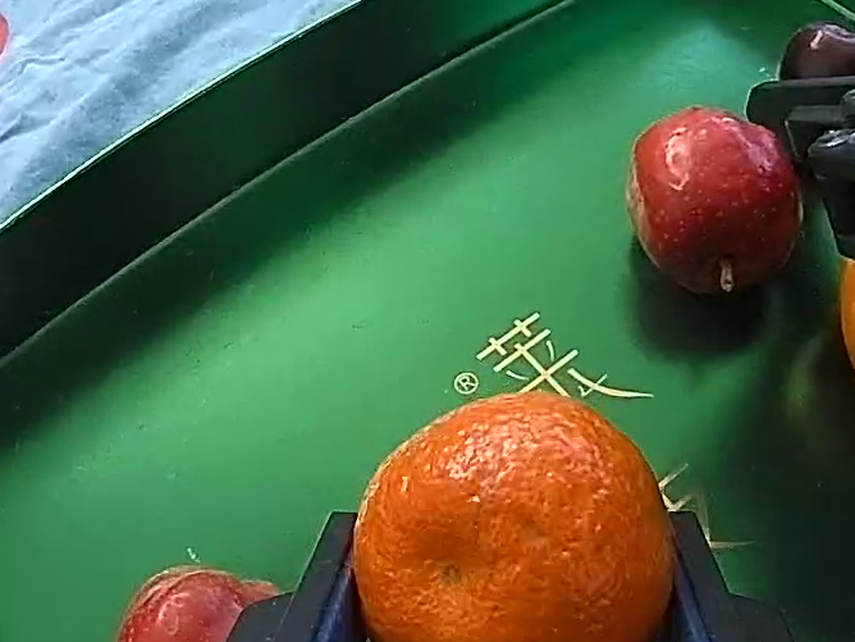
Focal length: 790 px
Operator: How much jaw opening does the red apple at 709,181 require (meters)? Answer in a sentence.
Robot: A gripper closing on the red apple at 709,181 needs an opening of about 0.032 metres.
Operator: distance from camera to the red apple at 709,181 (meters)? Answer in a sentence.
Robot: The red apple at 709,181 has a depth from the camera of 0.135 metres.
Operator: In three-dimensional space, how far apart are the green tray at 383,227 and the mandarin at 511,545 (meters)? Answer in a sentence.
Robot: The vector from the green tray at 383,227 to the mandarin at 511,545 has a length of 0.099 metres.
